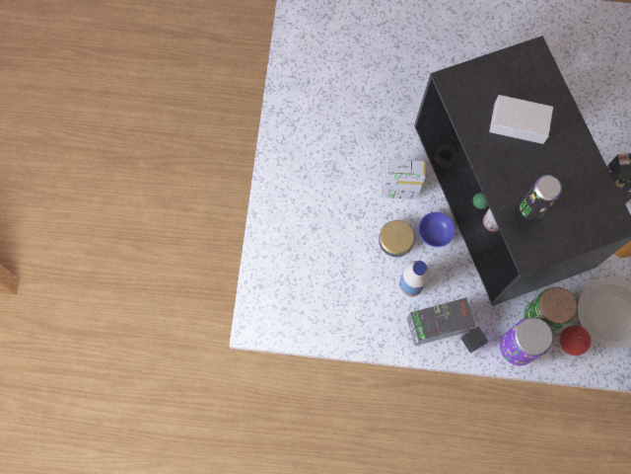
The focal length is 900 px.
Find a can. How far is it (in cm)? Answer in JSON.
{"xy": [540, 197], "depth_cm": 175.4}
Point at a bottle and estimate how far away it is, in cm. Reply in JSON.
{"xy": [413, 278], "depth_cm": 199.1}
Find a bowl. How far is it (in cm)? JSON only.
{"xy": [436, 229], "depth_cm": 216.5}
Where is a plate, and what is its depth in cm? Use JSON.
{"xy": [607, 311], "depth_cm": 211.7}
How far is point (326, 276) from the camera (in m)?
2.131
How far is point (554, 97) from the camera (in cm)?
195.8
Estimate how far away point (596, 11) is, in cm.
234.5
